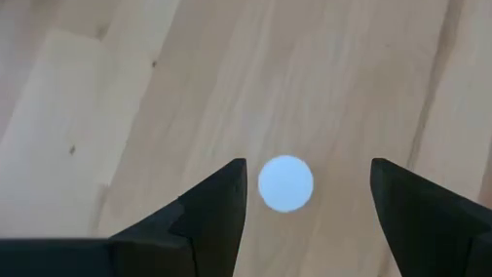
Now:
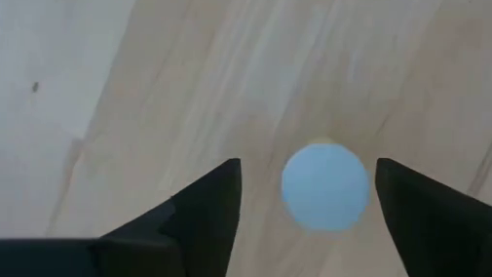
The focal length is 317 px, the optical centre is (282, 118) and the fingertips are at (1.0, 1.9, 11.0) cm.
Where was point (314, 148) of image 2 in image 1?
[278, 161]
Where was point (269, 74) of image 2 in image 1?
[247, 124]
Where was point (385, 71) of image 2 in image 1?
[328, 111]
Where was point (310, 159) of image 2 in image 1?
[279, 171]
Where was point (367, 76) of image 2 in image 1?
[317, 116]
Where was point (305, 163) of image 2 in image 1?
[276, 174]
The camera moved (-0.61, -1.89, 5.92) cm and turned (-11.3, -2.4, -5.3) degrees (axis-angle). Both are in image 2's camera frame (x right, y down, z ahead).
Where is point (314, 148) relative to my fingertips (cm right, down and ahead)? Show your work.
Match in image 1: (278, 161)
Lens distortion: small
Corrected for the turn = (278, 161) rotated by (11.3, 2.4, 5.3) degrees = (290, 98)
Shift in y = 98 - 148 = -50 px
Pixels from centre = 98 - 118 = -20 px
Depth = (focal length * move down - pixels from centre * move ahead) / shift = (317 * (-1.89) - (-20) * 5.92) / (-50) = (-599.13 - (-118.4)) / (-50) = -480.73 / (-50) = 9.6 cm
Right of the camera = (x - centre x) * depth / focal length = (314 - 282) * 9.6 / 317 = 1.0 cm
Down from the camera = (y - centre y) * depth / focal length = (148 - 118) * 9.6 / 317 = 0.9 cm
From the fingertips = (right, down, depth) - fingertips = (1.0, 0.9, 9.6) - (1.0, 1.9, 11.0) = (0.0, -1.0, -1.4) cm
Is that point where the fingertips would close? maybe
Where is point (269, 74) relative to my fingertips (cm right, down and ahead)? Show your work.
Match in image 1: (247, 124)
Lens distortion: small
Corrected for the turn = (247, 124) rotated by (11.3, 2.4, 5.3) degrees = (262, 58)
Shift in y = 58 - 74 = -16 px
Pixels from centre = 58 - 118 = -60 px
Depth = (focal length * move down - pixels from centre * move ahead) / shift = (317 * (-1.89) - (-60) * 5.92) / (-16) = (-599.13 - (-355.2)) / (-16) = -243.93 / (-16) = 15.2 cm
Right of the camera = (x - centre x) * depth / focal length = (269 - 282) * 15.2 / 317 = -0.6 cm
Down from the camera = (y - centre y) * depth / focal length = (74 - 118) * 15.2 / 317 = -2.1 cm
From the fingertips = (right, down, depth) - fingertips = (-0.6, -2.1, 15.2) - (1.0, 1.9, 11.0) = (-1.6, -4.0, 4.2) cm
Is that point where the fingertips would close? no
